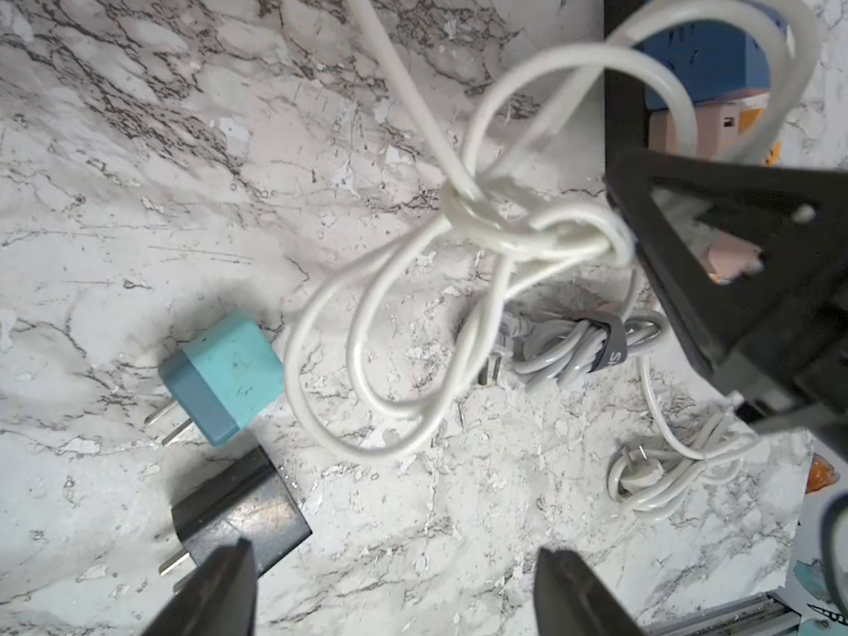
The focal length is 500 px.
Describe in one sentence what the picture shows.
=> A black robotic gripper is over a marble-patterned surface with a looped white cable, two plug-in charger blocks and some bundled cords.
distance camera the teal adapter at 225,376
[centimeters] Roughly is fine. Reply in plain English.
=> The z-distance from the camera to the teal adapter at 225,376 is 23 centimeters.
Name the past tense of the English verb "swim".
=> Swam
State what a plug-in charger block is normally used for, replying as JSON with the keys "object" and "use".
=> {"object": "charger block", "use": "powering or charging electronic devices from a wall outlet"}
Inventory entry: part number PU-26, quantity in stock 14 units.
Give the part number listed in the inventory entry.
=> The part number listed is PU-26.
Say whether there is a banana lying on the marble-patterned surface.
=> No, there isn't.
